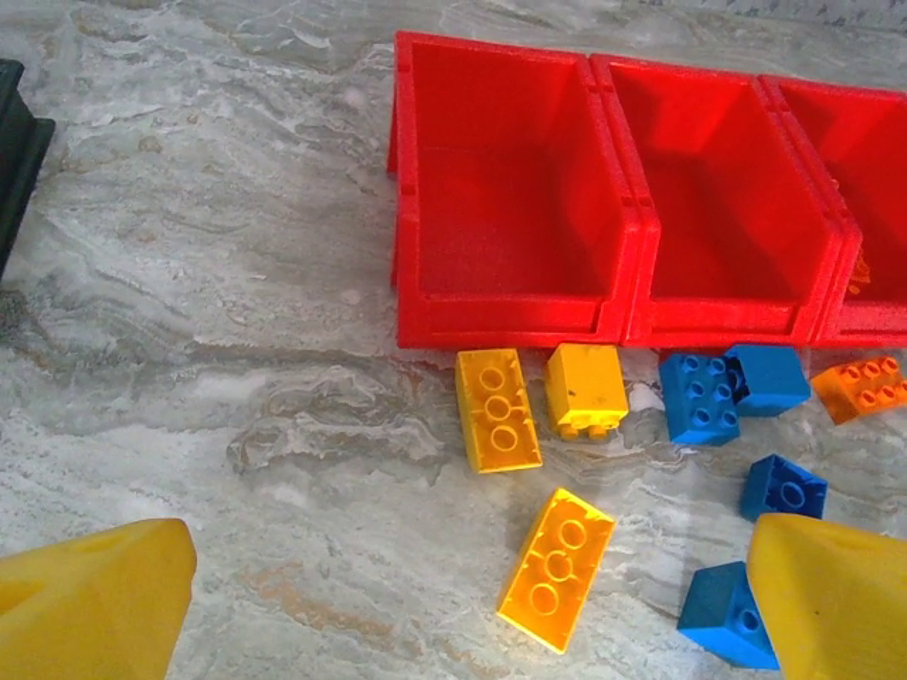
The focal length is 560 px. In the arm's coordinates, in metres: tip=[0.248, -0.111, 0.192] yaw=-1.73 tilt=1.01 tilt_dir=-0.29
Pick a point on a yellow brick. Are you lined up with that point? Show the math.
Yellow brick: pixel (543, 598)
Going straight down, the gripper lands at: (388, 628)
Gap right in the picture ≈ 0.065 m
Gap up in the picture ≈ 0.011 m
Picture right, in the arm's axes = (cos(yaw), sin(yaw)) = (cos(-1.73), sin(-1.73)) = (-0.159, -0.987)
Picture up, in the arm's axes = (-sin(yaw), cos(yaw)) = (0.987, -0.159)
Move = gap right * picture right + gap up * picture up = 0.065 * (-0.159, -0.987) + 0.011 * (0.987, -0.159) = (0.001, -0.066) m
New position = tip + move = (0.248, -0.111) + (0.001, -0.066) = (0.249, -0.177) m
Length of the move = sqrt(0.001^2 + (-0.066)^2) = 0.066 m
Lined up (within 0.02 m)? 0.066 >= 0.02, so no
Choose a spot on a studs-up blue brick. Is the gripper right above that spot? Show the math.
Studs-up blue brick: pixel (697, 395)
Going straight down, the gripper lands at: (388, 628)
Gap right in the picture ≈ 0.158 m
Gap up in the picture ≈ 0.114 m
Picture right, in the arm's axes = (cos(yaw), sin(yaw)) = (cos(-1.73), sin(-1.73)) = (-0.159, -0.987)
Picture up, in the arm's axes = (-sin(yaw), cos(yaw)) = (0.987, -0.159)
Move = gap right * picture right + gap up * picture up = 0.158 * (-0.159, -0.987) + 0.114 * (0.987, -0.159) = (0.087, -0.174) m
New position = tip + move = (0.248, -0.111) + (0.087, -0.174) = (0.335, -0.285) m
Length of the move = sqrt(0.087^2 + (-0.174)^2) = 0.195 m
Lined up (within 0.02 m)? 0.195 >= 0.02, so no
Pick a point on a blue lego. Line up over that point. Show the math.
Blue lego: pixel (780, 485)
Going straight down, the gripper lands at: (388, 628)
Gap right in the picture ≈ 0.197 m
Gap up in the picture ≈ 0.068 m
Picture right, in the arm's axes = (cos(yaw), sin(yaw)) = (cos(-1.73), sin(-1.73)) = (-0.159, -0.987)
Picture up, in the arm's axes = (-sin(yaw), cos(yaw)) = (0.987, -0.159)
Move = gap right * picture right + gap up * picture up = 0.197 * (-0.159, -0.987) + 0.068 * (0.987, -0.159) = (0.036, -0.205) m
New position = tip + move = (0.248, -0.111) + (0.036, -0.205) = (0.284, -0.316) m
Length of the move = sqrt(0.036^2 + (-0.205)^2) = 0.208 m
Already lined up (within 0.02 m)? 0.208 >= 0.02, so no
